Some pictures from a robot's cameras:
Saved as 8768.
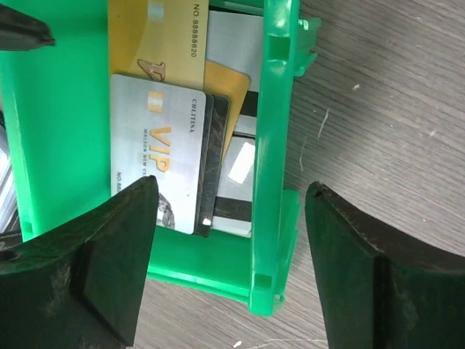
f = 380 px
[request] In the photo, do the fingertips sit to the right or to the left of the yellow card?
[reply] right
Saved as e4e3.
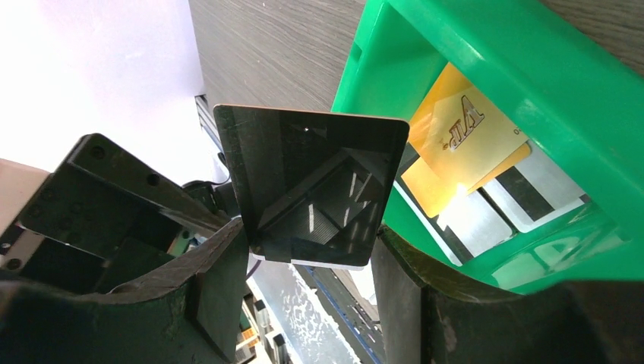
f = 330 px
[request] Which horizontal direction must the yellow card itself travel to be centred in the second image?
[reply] left
